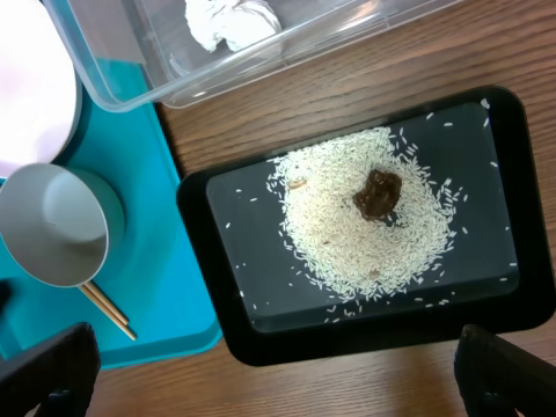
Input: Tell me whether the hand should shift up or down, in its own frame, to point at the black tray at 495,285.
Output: Down.
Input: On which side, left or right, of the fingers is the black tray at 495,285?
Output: Right.
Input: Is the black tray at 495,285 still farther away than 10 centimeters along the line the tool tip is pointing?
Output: Yes.
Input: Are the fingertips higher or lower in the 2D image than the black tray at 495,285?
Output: Lower.
